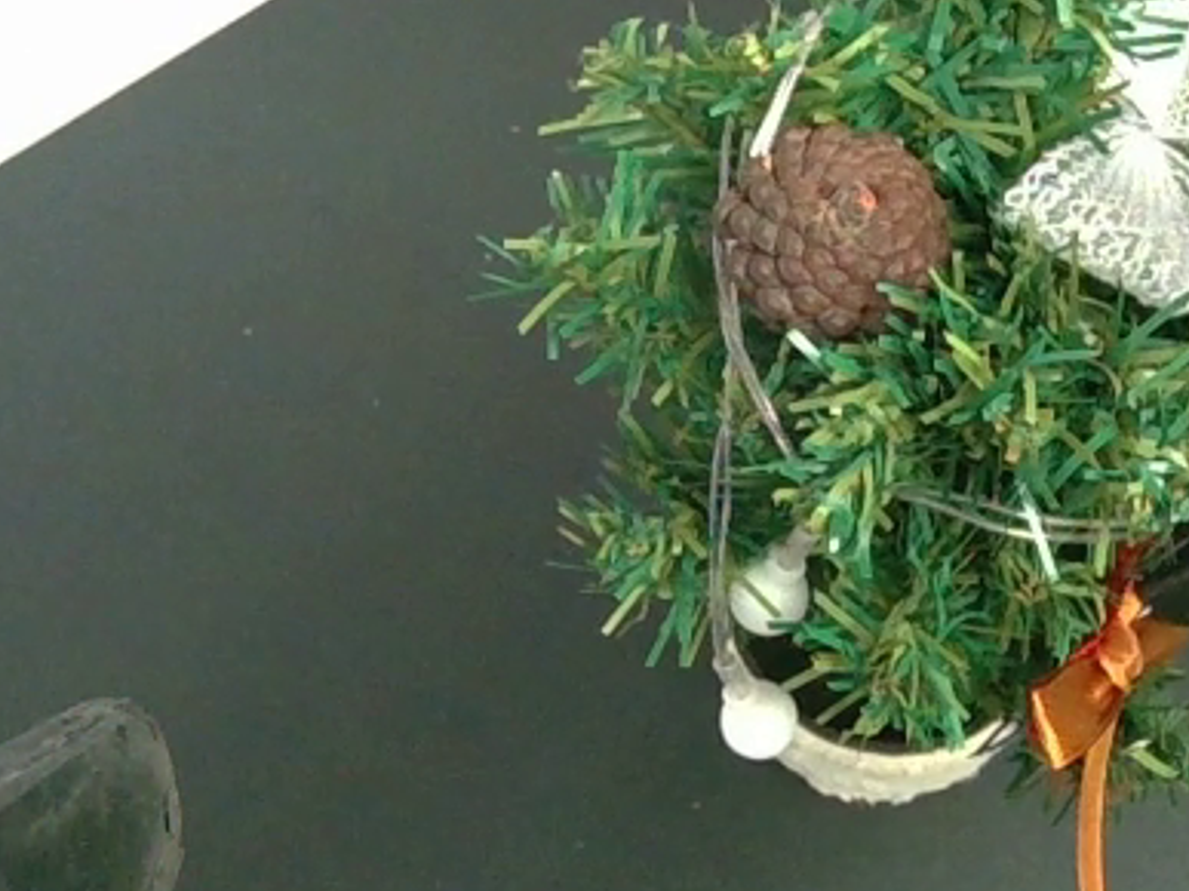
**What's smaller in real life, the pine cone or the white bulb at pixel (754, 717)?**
the white bulb

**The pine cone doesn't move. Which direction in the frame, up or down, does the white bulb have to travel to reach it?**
up

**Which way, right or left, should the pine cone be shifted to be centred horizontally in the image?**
left

